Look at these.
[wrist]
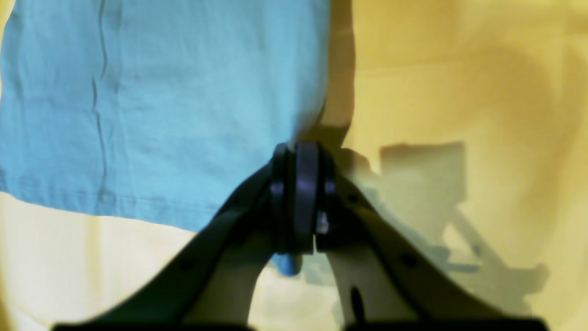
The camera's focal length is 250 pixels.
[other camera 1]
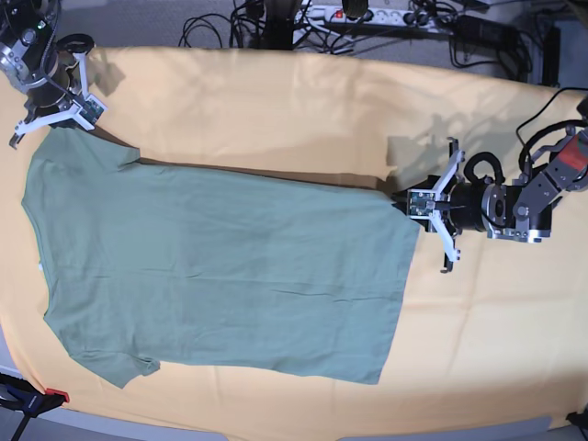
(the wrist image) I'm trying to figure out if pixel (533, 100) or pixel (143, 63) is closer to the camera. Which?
Pixel (533, 100).
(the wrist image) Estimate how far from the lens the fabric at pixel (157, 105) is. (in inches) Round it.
7 inches.
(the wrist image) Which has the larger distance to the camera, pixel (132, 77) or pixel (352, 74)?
Pixel (132, 77).
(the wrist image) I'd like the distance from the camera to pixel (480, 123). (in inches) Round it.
5 inches.
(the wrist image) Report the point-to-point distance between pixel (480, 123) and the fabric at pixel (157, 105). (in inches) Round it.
8 inches.
